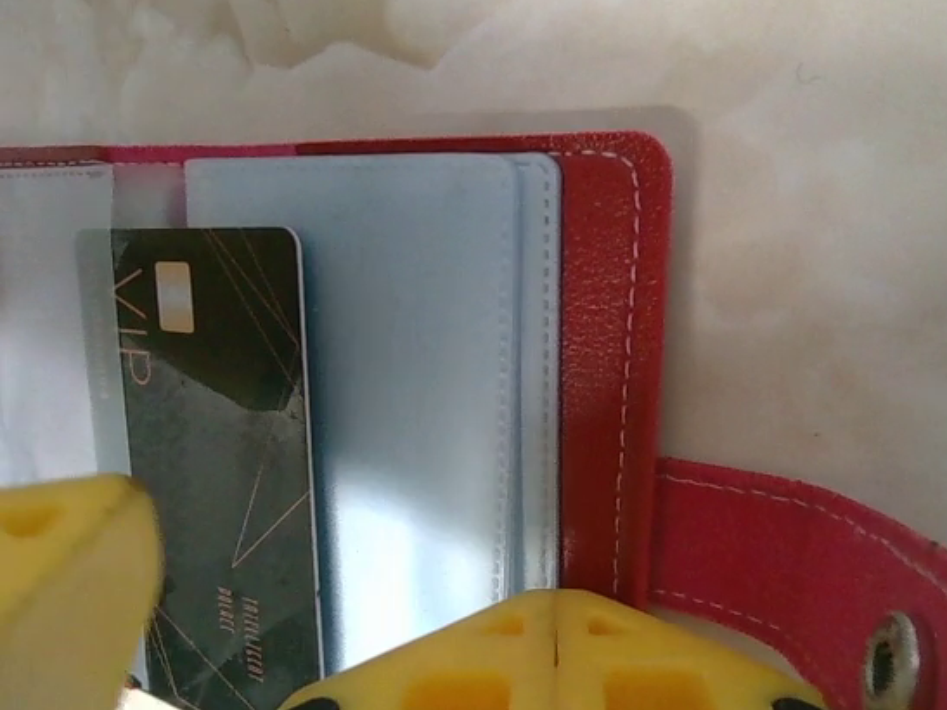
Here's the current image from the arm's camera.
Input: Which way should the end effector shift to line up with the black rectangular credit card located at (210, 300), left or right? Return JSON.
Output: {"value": "left"}
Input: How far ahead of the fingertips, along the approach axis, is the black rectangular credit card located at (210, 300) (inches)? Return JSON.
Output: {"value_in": 1.1}
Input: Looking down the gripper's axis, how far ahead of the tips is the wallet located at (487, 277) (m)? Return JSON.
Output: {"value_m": 0.018}
